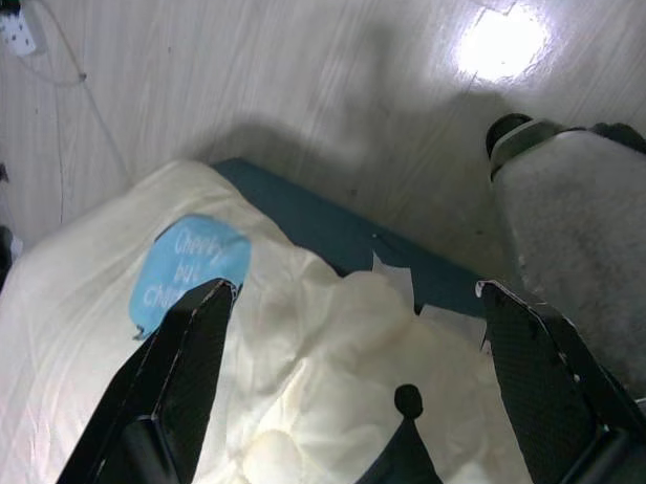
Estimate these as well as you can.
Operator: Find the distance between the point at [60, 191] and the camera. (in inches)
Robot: Around 34.3 inches
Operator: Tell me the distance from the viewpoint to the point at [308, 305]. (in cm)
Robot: Around 23.4 centimetres
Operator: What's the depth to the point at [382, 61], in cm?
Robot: Around 55.6 centimetres
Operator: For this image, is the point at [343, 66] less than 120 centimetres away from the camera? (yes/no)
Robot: Yes
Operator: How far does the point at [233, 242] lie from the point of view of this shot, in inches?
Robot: Around 10.5 inches
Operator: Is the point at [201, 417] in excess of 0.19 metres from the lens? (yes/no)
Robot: No
